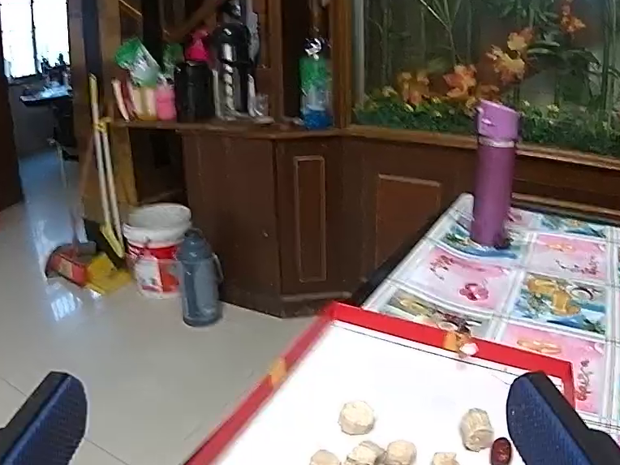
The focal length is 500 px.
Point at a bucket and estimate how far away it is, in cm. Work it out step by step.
Location: (152, 230)
Edges: (154, 296), (157, 204)
Size in pixels = sqrt((157 - 154)**2 + (296 - 204)**2) = 92 px
Physical size ~ 40.1 cm
Distance from the camera = focal length * physical size / size in pixels = 500 * 40.1 / 92 = 217.9 cm
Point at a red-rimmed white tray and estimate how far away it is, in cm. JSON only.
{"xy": [414, 376], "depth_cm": 45.5}
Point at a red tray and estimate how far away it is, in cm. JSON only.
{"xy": [463, 350], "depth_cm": 45.8}
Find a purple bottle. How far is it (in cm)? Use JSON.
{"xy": [495, 119], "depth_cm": 67.6}
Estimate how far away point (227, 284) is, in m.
2.006
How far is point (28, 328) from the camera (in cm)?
185.0
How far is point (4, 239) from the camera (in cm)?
271.1
